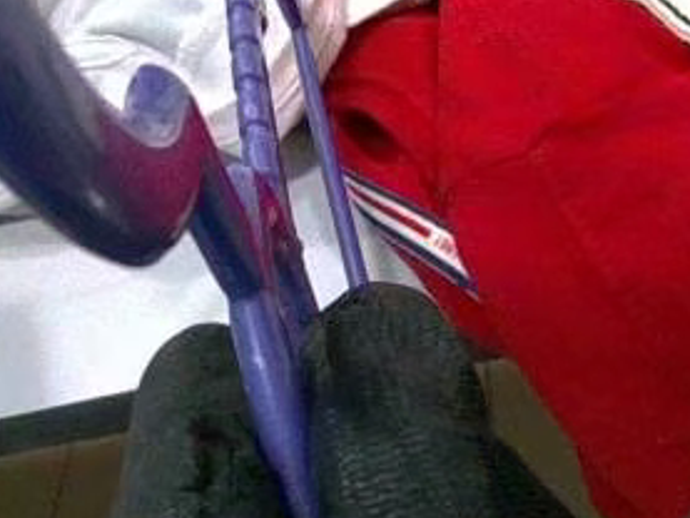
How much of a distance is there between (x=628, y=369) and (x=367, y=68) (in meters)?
0.105

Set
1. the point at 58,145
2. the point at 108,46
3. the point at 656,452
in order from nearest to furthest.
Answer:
the point at 58,145, the point at 656,452, the point at 108,46

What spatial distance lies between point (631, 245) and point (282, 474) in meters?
0.157

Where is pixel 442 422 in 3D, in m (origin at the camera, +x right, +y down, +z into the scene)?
(0.006, 0.011, 0.067)

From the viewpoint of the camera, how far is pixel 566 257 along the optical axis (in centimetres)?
21.5

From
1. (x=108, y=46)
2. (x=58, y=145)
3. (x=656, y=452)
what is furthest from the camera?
(x=108, y=46)

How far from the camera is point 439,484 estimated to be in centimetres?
6.2

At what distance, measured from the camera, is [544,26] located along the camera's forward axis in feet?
0.816

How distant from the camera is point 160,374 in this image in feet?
0.252

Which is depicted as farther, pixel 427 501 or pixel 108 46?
pixel 108 46

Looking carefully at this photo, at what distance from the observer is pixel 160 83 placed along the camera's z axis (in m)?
0.080

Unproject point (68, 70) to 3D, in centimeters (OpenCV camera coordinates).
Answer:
(-1.7, -1.1, 5.9)

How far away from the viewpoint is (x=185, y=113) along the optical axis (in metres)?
0.073

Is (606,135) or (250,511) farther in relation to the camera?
(606,135)

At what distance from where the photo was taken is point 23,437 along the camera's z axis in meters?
0.260

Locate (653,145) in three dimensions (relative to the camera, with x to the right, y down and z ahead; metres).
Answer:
(0.064, -0.024, 0.220)

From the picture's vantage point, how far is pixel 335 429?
0.068m

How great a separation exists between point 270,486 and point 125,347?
19.6 centimetres

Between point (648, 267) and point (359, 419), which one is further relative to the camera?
point (648, 267)

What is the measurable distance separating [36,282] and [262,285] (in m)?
0.223

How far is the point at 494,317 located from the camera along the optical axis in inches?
8.55

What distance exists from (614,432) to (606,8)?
4.08 inches

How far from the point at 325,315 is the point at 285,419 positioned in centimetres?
1.2
